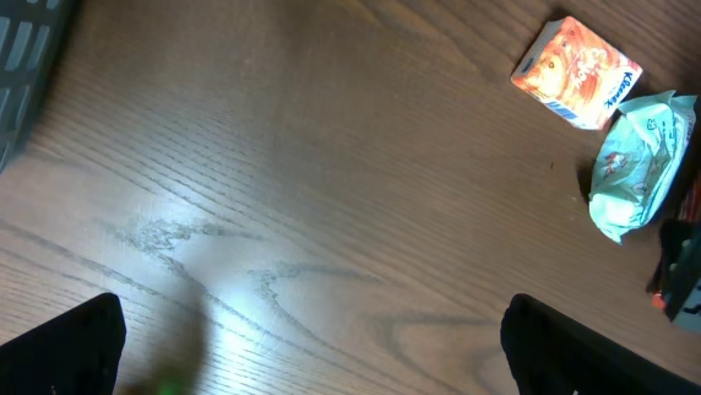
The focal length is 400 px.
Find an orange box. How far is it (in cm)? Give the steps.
Location: (576, 74)
Endpoints: (533, 44), (618, 102)
Size in pixels = √((618 - 533)² + (102 - 44)²) = 103 px
Actual size ≈ 7.4 cm
Depth = focal length × actual size / size in pixels = 400 × 7.4 / 103 = 28.7 cm
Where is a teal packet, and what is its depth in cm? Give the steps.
Location: (645, 145)
Endpoints: (606, 234), (669, 91)
Size in pixels = √((669 - 606)² + (234 - 91)²) = 156 px
Actual size ≈ 12.2 cm
Depth = focal length × actual size / size in pixels = 400 × 12.2 / 156 = 31.3 cm
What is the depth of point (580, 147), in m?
0.33
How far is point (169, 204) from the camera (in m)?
0.29
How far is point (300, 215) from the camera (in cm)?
31.0
